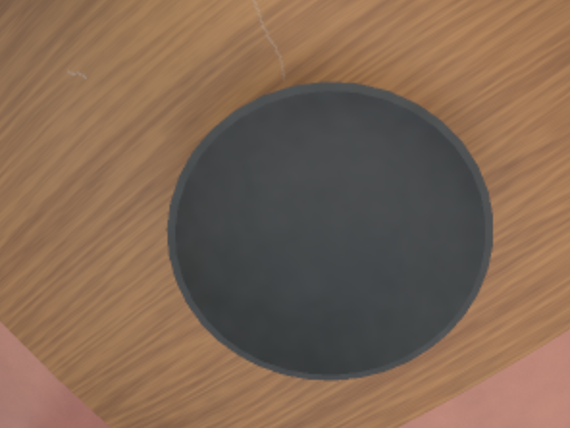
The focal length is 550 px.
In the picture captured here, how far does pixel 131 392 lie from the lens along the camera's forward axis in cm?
25.5

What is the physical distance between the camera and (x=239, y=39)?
19.2 centimetres

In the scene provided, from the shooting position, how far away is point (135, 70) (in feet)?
0.648

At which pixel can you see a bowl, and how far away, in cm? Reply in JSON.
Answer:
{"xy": [330, 230], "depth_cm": 21.3}

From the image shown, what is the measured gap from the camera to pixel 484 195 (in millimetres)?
184

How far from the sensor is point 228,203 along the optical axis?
208mm

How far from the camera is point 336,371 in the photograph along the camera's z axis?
216mm

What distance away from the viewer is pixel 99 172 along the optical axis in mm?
213

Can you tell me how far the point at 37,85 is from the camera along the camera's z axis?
201 mm
